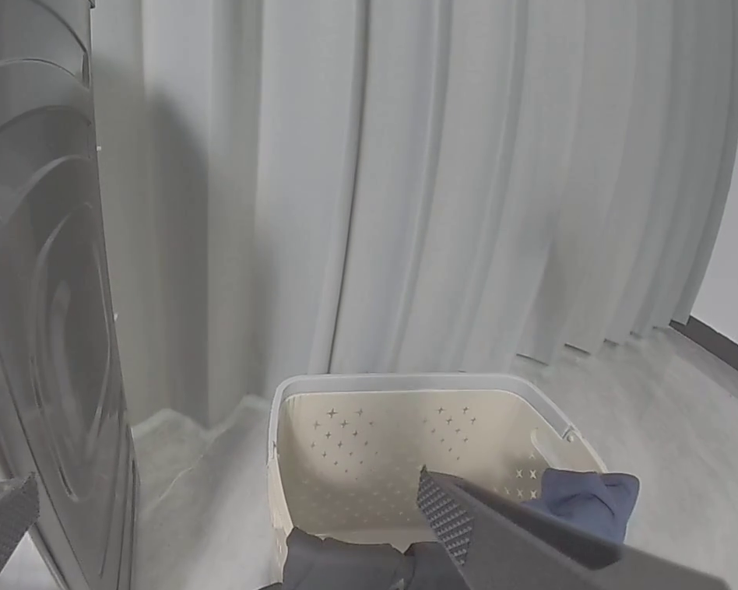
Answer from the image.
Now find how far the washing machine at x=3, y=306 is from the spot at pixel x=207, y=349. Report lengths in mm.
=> about 587 millimeters
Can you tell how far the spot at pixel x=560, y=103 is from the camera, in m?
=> about 0.895 meters
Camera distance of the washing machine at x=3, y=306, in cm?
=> about 15.0 centimeters
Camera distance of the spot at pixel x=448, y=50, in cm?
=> about 70.3 centimeters
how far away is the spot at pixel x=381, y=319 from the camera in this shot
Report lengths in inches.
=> about 35.7 inches
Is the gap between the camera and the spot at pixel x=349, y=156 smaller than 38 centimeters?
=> no
